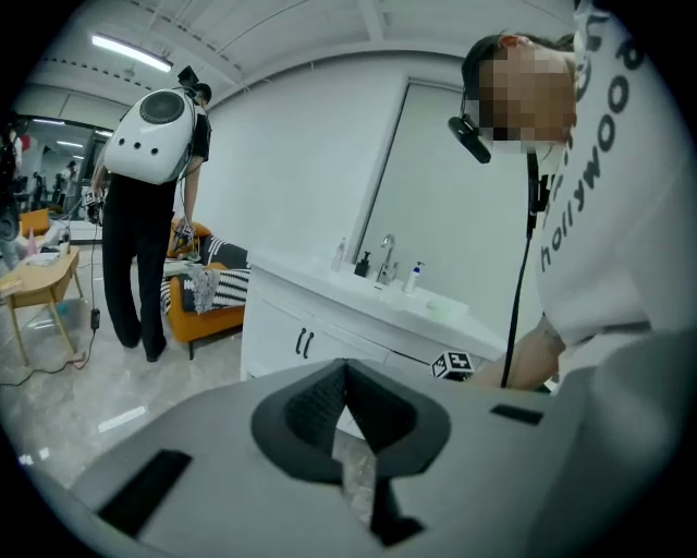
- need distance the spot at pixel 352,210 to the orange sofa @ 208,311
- 1056 mm
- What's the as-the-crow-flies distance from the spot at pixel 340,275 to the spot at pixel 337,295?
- 349 mm
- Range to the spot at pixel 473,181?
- 853 mm
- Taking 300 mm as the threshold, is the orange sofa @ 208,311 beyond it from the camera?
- Yes
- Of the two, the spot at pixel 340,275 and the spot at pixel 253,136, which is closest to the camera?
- The spot at pixel 340,275
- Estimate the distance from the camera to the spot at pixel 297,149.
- 1070 mm
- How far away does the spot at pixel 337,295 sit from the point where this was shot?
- 502 mm
